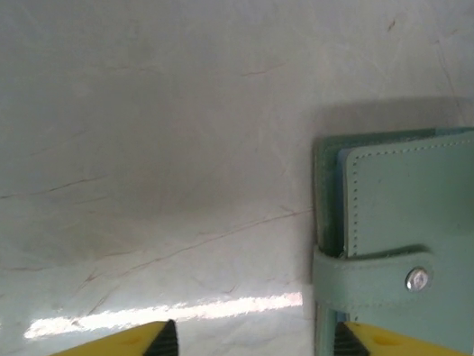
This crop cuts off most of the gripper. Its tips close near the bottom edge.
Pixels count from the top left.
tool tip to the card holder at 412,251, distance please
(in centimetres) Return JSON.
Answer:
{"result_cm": 7.8}
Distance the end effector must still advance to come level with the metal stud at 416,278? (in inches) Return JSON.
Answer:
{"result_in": 1.6}
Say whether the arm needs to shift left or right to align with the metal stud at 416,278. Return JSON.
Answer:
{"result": "right"}
